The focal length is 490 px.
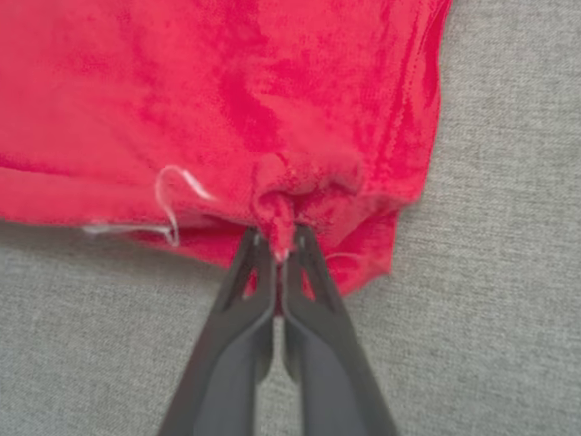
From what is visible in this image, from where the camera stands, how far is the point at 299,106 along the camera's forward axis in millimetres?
176

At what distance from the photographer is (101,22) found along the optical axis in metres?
0.216

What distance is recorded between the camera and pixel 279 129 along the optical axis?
16.9cm

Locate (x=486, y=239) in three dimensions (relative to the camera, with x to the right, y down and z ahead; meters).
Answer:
(0.062, 0.007, 0.161)

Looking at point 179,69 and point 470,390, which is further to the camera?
point 179,69

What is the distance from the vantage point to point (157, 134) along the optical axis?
0.611 feet

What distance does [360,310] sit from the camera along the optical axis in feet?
0.536

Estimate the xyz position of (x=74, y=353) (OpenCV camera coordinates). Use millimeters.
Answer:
(-84, 53, 187)

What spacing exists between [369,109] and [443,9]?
4.9cm

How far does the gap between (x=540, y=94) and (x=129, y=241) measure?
15.8 centimetres

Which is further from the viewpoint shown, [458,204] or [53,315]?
[53,315]

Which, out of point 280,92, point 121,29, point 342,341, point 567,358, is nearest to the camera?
point 342,341

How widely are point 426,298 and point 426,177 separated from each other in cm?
4.0

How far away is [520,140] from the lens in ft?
0.546

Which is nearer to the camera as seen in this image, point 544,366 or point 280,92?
point 544,366

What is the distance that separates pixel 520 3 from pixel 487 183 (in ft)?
0.238

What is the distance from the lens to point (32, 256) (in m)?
0.200

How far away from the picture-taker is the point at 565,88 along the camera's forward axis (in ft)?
0.551

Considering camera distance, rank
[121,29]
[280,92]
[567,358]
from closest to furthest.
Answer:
[567,358] → [280,92] → [121,29]

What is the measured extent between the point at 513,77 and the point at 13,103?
8.17 inches

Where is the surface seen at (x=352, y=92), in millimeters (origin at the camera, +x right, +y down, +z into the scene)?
(22, -45, 175)

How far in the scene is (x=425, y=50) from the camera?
0.575 feet

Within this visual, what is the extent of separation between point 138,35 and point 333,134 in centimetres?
10.4
